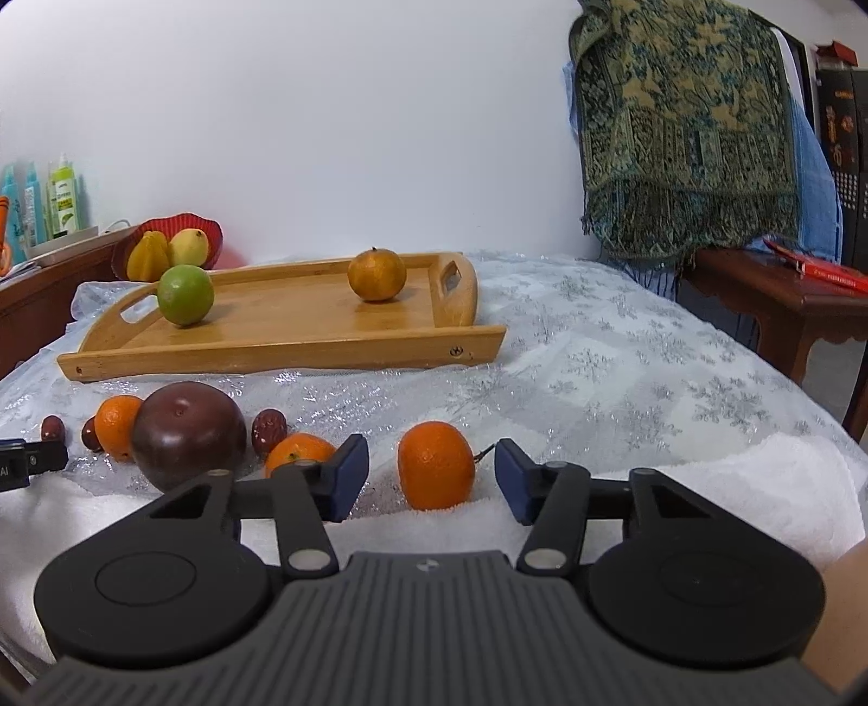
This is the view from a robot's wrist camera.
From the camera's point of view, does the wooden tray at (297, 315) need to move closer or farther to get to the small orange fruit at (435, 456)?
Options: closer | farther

closer

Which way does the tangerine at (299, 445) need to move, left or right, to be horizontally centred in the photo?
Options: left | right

right

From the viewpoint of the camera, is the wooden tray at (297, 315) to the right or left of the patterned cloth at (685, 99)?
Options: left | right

left

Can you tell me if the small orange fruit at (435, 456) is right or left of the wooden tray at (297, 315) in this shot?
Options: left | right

right

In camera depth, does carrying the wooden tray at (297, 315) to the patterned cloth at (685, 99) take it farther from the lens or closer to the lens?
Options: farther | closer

farther

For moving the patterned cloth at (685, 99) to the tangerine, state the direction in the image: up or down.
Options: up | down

down

